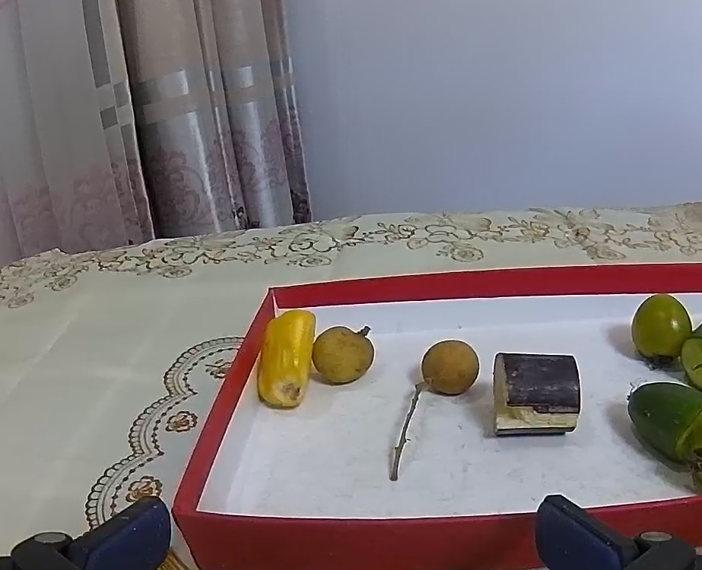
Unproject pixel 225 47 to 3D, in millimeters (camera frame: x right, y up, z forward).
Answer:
(-226, 440, 962)

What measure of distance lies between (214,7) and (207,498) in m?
0.95

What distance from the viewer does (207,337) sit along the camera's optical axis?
0.36 metres

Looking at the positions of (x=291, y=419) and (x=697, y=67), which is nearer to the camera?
(x=291, y=419)

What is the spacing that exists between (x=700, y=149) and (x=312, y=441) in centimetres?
102.3

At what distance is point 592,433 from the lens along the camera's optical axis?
0.23m

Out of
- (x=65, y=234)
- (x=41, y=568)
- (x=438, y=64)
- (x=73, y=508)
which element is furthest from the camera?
(x=438, y=64)

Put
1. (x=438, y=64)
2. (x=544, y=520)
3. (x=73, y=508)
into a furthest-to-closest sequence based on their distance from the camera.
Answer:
(x=438, y=64) → (x=73, y=508) → (x=544, y=520)

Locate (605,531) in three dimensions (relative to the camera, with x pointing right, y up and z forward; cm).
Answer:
(5.2, -4.9, 10.0)

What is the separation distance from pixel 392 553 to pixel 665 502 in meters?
0.09

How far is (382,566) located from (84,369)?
25.3 centimetres

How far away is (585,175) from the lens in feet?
3.46

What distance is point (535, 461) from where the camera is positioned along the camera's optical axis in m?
0.22

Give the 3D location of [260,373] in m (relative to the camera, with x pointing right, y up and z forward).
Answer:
(-0.045, -0.043, 0.276)

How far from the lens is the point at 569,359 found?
0.23 meters

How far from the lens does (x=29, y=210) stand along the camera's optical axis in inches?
29.11

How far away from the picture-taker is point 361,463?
9.19 inches

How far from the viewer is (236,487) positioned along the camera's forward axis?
226 mm

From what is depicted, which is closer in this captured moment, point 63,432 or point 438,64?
point 63,432

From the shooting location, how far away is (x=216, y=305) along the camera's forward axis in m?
0.41

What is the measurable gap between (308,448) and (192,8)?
2.661ft

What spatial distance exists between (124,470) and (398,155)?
1049mm

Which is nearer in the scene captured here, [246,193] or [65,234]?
[65,234]
